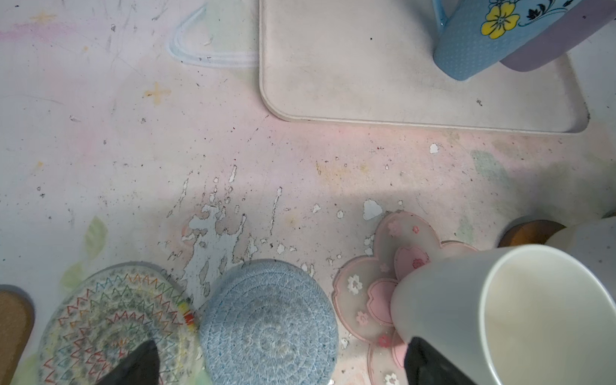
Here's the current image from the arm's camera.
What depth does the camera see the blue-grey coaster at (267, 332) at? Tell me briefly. Relative to the camera, the blue-grey coaster at (267, 332) sits at a depth of 191 millimetres.
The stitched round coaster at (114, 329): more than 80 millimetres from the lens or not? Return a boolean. true
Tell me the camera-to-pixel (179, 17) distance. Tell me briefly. The range from the camera to pixel (179, 17) is 255 millimetres.
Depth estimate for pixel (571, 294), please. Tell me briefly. The distance between the lens and pixel (571, 294) is 152 millimetres.
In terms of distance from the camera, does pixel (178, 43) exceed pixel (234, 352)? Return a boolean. true
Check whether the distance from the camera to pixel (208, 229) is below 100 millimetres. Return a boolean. false
